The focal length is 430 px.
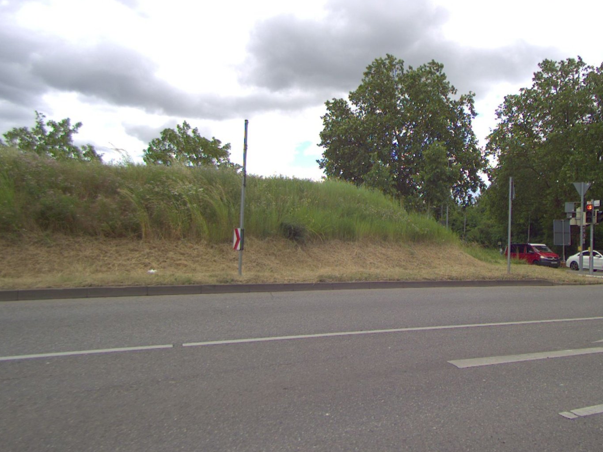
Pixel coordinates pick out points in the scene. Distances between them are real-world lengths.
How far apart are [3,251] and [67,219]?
1558mm

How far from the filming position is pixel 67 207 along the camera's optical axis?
11429 millimetres

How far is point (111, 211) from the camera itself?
1193 cm

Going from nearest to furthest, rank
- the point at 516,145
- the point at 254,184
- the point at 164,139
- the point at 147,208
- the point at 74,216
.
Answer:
the point at 74,216 < the point at 147,208 < the point at 254,184 < the point at 164,139 < the point at 516,145

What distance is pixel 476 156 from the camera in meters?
35.9

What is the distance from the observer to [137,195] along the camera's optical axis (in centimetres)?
1258

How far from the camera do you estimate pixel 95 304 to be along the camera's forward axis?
23.9 feet

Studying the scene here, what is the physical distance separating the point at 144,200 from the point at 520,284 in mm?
10802

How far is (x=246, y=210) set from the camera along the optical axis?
14.2 m

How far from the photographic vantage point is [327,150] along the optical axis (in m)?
36.2

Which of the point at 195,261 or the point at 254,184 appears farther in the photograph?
the point at 254,184

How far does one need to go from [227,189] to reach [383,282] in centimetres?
628

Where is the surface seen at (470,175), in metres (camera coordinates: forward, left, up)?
(37.21, -14.96, 4.28)

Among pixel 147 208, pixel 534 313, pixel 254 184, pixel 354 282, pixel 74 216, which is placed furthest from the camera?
pixel 254 184

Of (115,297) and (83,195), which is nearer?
(115,297)

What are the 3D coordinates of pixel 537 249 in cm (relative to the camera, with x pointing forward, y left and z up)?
(3174, -1815, -175)

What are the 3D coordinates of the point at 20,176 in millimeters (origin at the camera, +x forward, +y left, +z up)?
(11520, 6865, 1177)

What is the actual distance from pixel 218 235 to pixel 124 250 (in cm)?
266

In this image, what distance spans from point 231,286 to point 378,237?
7.76 m

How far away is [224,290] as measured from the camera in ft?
30.0

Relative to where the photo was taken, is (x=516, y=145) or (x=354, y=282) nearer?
(x=354, y=282)

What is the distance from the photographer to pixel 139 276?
914cm

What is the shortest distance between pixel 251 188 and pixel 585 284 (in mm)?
11090
